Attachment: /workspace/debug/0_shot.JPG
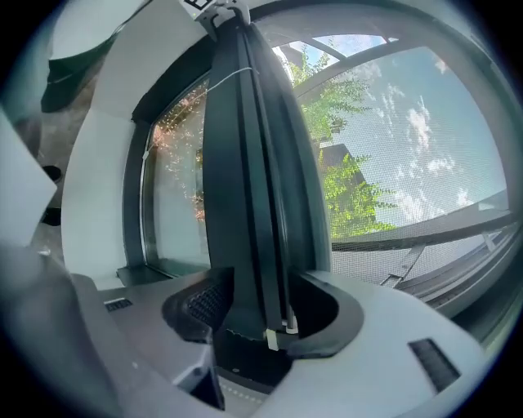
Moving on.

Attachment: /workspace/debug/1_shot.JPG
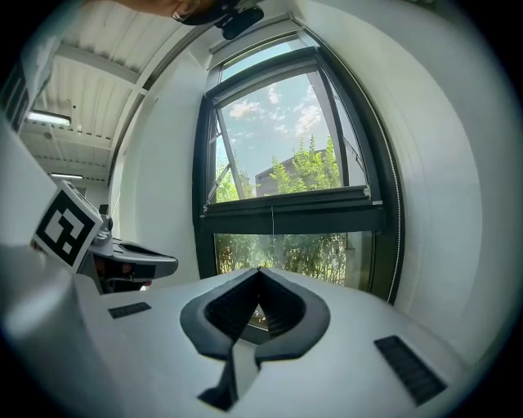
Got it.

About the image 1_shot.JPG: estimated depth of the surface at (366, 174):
29.4 centimeters.
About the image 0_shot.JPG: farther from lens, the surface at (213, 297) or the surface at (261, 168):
The surface at (261, 168).
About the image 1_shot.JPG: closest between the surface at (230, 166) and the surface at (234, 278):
The surface at (234, 278).
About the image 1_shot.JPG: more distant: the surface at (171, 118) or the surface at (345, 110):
The surface at (171, 118).
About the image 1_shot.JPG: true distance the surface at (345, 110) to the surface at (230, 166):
67.3 centimeters.
